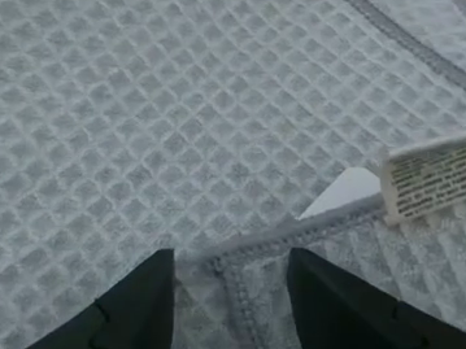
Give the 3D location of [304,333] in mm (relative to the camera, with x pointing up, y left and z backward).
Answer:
(-36, -16, -94)

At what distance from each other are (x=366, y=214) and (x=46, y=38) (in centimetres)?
11.6

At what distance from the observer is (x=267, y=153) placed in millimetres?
128

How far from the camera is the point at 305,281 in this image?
92 millimetres

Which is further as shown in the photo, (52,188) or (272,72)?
(272,72)

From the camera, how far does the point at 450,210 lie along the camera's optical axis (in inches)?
4.85

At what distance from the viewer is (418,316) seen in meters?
0.071

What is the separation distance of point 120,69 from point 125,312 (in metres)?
0.091

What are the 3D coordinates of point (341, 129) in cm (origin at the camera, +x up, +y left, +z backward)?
(1.4, -3.3, -13.4)

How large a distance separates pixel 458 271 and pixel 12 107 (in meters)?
0.138

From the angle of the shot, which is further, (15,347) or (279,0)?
(279,0)

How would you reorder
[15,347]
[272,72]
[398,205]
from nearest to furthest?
[15,347], [398,205], [272,72]

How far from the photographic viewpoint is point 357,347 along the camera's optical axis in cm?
7.1

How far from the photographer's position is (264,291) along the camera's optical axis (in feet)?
0.360

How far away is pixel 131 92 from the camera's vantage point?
133 mm

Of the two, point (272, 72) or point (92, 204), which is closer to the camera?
point (92, 204)

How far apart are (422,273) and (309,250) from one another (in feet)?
0.112

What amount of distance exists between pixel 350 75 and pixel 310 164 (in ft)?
0.116

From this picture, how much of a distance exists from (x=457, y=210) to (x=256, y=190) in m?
0.057

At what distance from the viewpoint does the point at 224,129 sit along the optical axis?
0.130 metres

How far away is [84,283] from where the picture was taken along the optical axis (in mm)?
108

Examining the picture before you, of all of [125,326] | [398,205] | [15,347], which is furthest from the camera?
[398,205]

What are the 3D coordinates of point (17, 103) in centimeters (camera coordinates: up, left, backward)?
(2.2, 6.8, -12.7)
